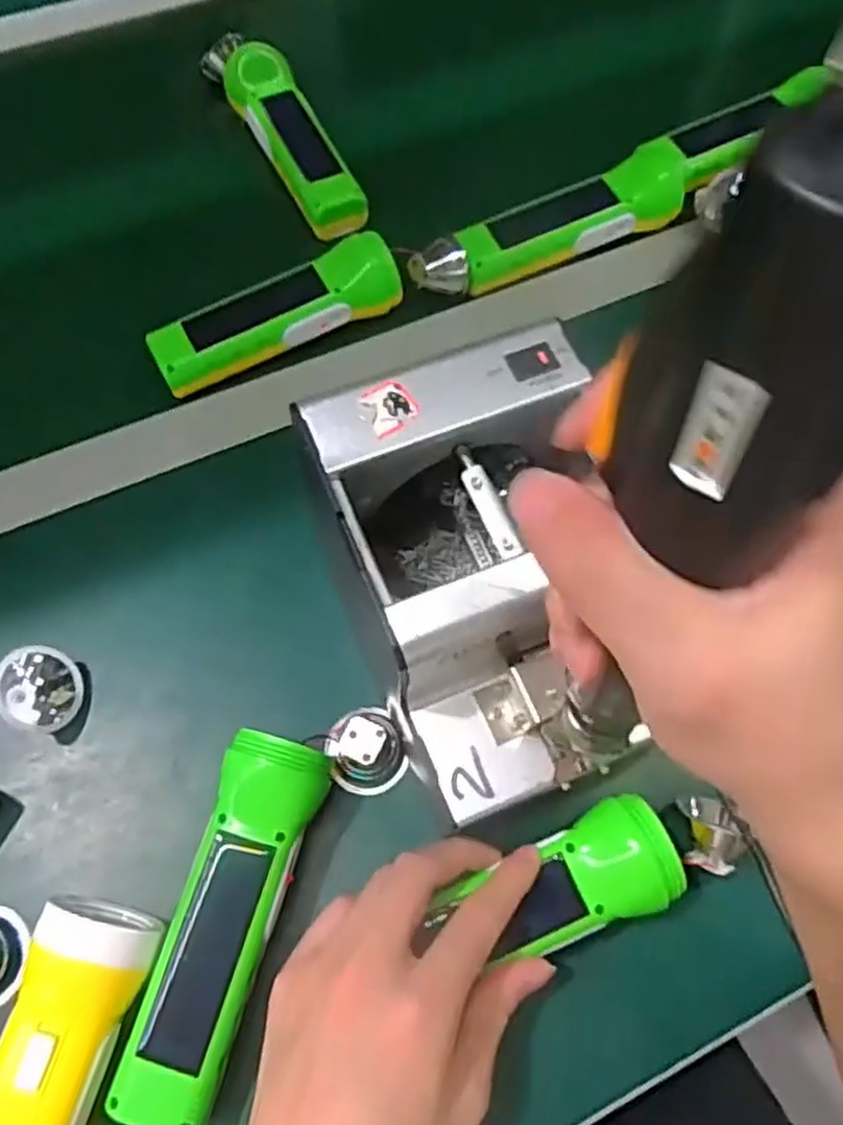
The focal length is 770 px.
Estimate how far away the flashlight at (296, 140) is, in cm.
56.5
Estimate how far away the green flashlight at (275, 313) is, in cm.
49.2
